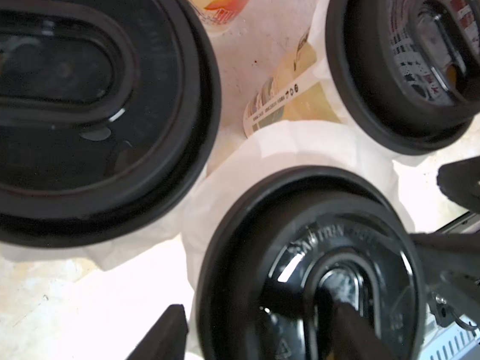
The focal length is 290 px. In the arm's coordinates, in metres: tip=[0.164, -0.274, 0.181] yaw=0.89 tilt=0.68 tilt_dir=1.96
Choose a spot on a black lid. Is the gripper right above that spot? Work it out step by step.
Black lid: at (410, 41)
Where the gripper would land: (257, 319)
Error right in the image: about 0.062 m
Error up in the image: about 0.095 m
Image right, in the arm's axes = (cos(yaw), sin(yaw)) = (cos(0.89), sin(0.89)) = (0.629, 0.777)
Image up, in the arm's axes = (-sin(yaw), cos(yaw)) = (-0.777, 0.629)
Move = error right * image right + error up * image up = 0.062 * (0.629, 0.777) + 0.095 * (-0.777, 0.629) = (-0.035, 0.108) m
Goal = tip + move = (0.164, -0.274) + (-0.035, 0.108) = (0.129, -0.166) m
Length of the move = sqrt((-0.035)^2 + 0.108^2) = 0.114 m
Lined up (within 0.02 m)? 0.114 >= 0.02, so no
